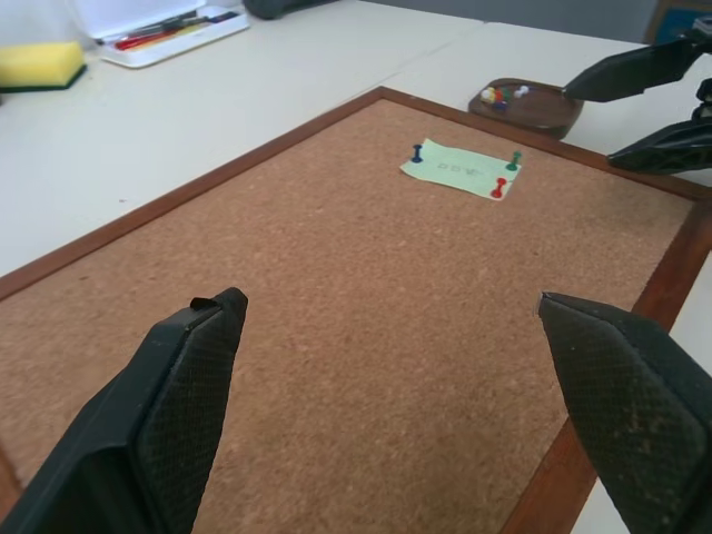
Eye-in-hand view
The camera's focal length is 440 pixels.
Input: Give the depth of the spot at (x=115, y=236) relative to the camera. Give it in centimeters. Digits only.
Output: 27.0
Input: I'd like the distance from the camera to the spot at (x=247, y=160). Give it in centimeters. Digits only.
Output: 32.9
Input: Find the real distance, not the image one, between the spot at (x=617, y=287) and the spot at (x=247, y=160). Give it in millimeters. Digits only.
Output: 259
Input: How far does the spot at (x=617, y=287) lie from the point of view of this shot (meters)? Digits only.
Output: 0.225
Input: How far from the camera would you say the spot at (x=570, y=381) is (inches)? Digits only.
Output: 3.5
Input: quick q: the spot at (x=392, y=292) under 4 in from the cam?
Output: No.
